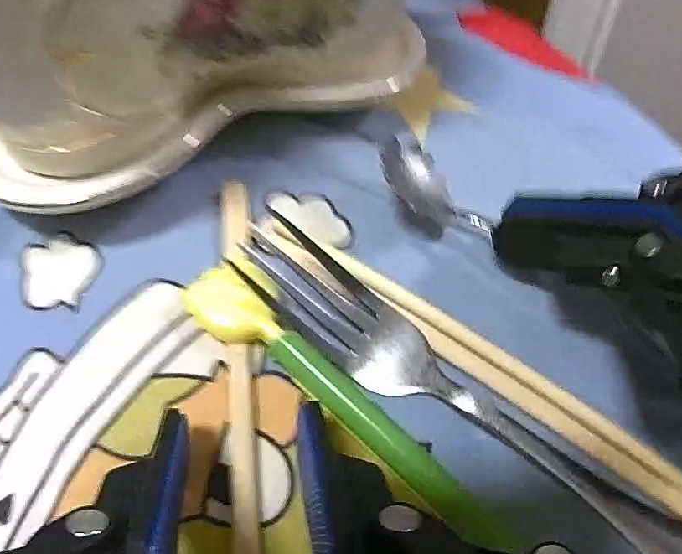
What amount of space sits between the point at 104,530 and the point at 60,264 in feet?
0.355

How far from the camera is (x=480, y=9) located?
27.0 centimetres

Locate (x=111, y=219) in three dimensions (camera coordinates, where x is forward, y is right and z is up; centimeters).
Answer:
(16.4, -7.8, 2.1)

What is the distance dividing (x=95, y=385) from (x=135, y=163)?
0.070 metres

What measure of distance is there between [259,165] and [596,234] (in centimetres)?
11.6

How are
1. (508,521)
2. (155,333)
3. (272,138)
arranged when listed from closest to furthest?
1. (508,521)
2. (155,333)
3. (272,138)

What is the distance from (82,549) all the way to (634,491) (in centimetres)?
14.3

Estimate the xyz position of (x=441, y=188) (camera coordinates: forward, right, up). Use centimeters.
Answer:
(15.4, 3.1, 2.7)

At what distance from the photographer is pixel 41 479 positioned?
0.113m

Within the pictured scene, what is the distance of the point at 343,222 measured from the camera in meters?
0.170

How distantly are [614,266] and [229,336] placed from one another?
10.6cm

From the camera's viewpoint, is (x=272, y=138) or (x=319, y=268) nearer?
(x=319, y=268)

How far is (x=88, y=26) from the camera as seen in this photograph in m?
0.102

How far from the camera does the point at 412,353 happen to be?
0.145 metres

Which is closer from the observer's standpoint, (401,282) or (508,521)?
(508,521)

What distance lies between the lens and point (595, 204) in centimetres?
13.4

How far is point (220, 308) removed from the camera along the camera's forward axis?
142 mm

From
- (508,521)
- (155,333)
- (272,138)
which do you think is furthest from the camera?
(272,138)

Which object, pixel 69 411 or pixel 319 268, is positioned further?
pixel 319 268

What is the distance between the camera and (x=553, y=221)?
5.34 inches

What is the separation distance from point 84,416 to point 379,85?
0.147 metres

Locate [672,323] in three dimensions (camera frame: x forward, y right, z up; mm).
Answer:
(96, 74, -9)

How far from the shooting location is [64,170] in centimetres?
14.4
